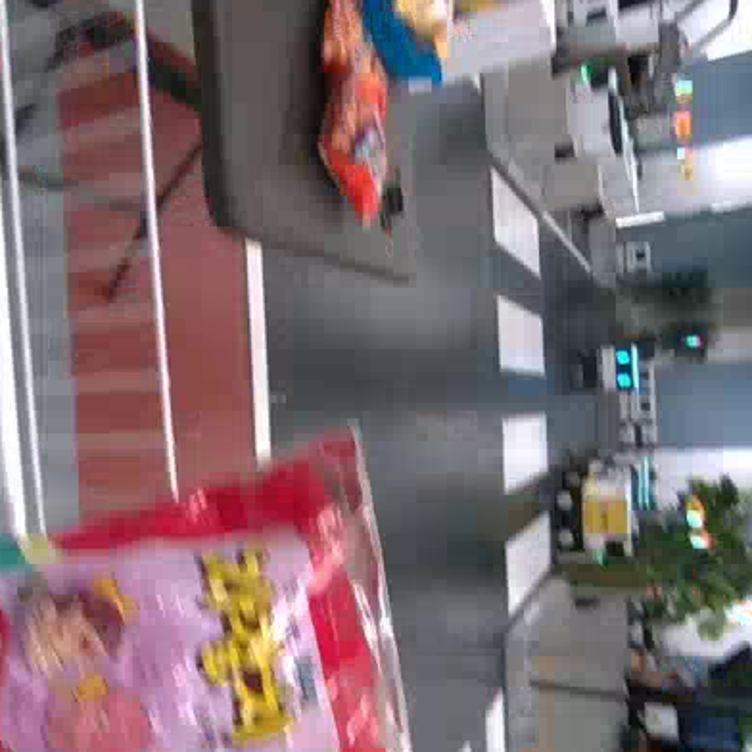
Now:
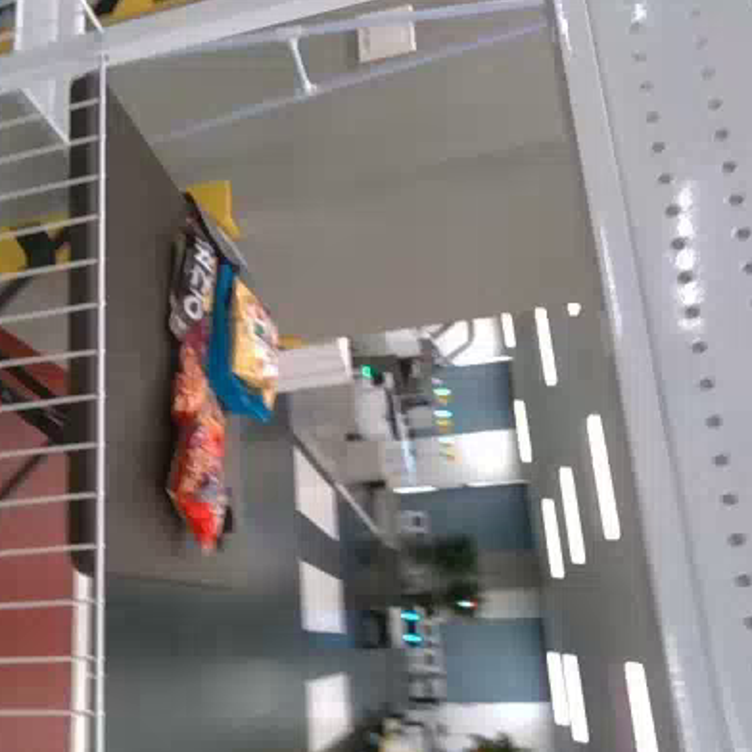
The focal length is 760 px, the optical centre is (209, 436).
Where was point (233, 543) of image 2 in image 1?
[400, 230]
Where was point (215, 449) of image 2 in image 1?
[374, 102]
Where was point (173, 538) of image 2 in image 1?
[328, 206]
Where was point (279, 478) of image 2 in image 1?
[473, 206]
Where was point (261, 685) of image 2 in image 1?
[452, 422]
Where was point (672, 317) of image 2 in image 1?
out of view
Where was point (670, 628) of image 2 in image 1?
out of view
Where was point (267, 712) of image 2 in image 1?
[458, 448]
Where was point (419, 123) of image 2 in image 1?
out of view
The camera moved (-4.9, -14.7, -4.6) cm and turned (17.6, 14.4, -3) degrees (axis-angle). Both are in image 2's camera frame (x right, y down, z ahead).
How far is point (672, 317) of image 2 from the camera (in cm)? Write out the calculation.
In image 1: out of view, so can't triangulate
Depth by eye ~ 31.7 cm
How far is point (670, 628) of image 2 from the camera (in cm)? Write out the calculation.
In image 1: out of view, so can't triangulate
Depth by eye ~ 29.3 cm
